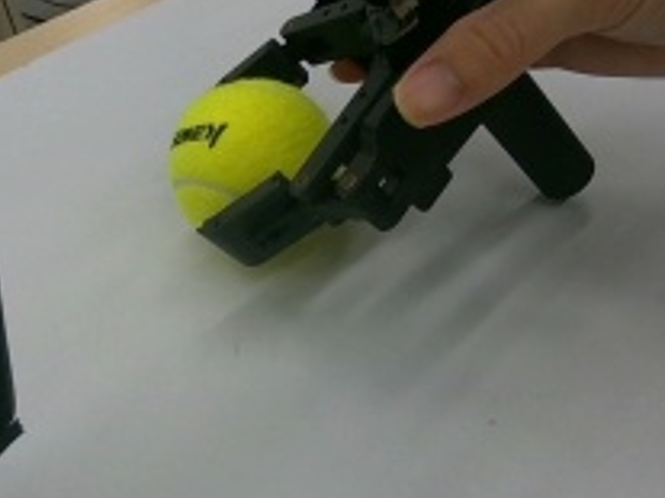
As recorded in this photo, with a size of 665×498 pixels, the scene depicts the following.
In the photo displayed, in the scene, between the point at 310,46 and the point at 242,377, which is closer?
the point at 242,377

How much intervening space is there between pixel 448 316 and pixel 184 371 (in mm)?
97

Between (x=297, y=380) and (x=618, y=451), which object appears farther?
(x=297, y=380)

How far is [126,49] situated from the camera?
0.437m

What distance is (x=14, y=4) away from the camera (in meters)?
1.527

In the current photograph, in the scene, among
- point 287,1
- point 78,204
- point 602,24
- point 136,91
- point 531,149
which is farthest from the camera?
point 287,1

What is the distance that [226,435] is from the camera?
0.226m

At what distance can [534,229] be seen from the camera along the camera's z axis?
0.962 feet

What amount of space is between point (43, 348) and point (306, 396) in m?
0.102

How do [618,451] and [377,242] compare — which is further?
[377,242]

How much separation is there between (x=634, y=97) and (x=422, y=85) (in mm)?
213

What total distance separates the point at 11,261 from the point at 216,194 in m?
0.110

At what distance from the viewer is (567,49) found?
248 mm

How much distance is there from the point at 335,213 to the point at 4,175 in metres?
0.205

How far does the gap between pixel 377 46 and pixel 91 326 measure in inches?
5.82

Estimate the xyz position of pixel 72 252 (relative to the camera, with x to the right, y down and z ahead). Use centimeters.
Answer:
(-11.3, 0.1, 29.6)

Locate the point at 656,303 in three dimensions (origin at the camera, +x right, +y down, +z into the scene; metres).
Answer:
(0.117, 0.020, 0.260)

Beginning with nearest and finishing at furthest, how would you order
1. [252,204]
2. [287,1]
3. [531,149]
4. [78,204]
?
[252,204], [531,149], [78,204], [287,1]

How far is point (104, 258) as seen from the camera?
0.291m

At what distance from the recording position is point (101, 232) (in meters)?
0.303

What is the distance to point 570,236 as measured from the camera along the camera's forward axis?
289 millimetres

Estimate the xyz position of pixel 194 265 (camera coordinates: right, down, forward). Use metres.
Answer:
(-0.057, 0.006, 0.286)

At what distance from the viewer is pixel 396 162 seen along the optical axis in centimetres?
21.4
